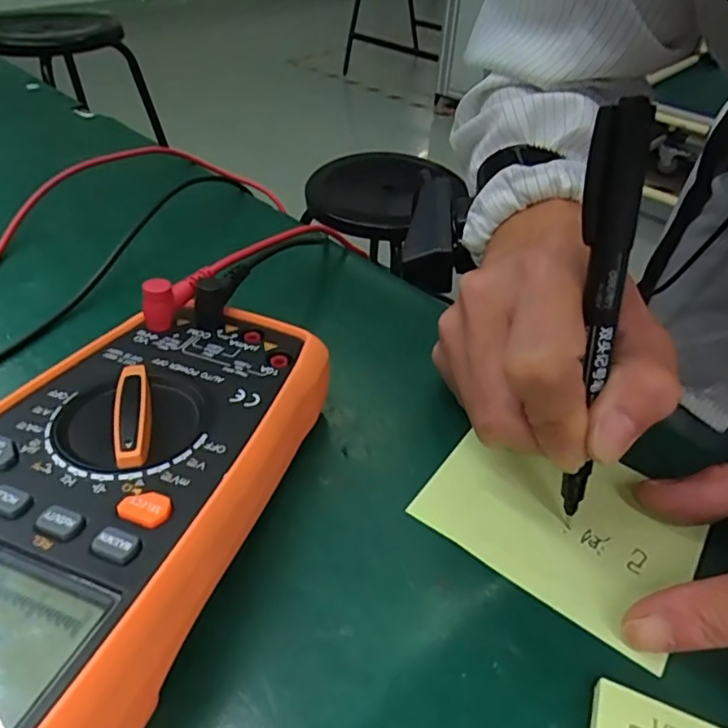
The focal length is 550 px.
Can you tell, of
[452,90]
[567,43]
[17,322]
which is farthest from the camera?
[452,90]

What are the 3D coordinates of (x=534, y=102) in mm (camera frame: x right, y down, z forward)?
(94, -144, 305)

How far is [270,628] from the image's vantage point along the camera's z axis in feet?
0.546

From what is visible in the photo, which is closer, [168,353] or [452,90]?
[168,353]

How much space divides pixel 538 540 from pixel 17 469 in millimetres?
166

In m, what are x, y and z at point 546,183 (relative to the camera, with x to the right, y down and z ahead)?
(0.087, -0.086, 0.265)

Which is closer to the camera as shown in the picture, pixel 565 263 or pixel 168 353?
pixel 565 263

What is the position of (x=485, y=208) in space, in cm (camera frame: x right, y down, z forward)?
(6.2, -7.9, 28.4)

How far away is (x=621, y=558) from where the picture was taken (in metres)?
0.190

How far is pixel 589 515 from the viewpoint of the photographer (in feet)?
0.653

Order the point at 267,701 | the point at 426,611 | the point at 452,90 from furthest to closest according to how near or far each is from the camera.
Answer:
the point at 452,90 → the point at 426,611 → the point at 267,701

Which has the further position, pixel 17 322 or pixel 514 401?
pixel 17 322

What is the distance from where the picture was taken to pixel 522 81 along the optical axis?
32.9 centimetres

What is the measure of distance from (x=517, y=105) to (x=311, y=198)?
2.580 ft

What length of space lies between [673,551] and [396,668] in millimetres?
105

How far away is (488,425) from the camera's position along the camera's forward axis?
0.183 meters

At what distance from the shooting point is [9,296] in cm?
28.3

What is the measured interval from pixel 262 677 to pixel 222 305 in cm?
13.4

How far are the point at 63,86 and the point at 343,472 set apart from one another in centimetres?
167.4

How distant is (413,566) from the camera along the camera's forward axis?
18.5cm

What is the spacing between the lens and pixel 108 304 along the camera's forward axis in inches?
11.35

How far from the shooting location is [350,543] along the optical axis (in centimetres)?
18.9

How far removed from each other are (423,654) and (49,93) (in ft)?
1.913
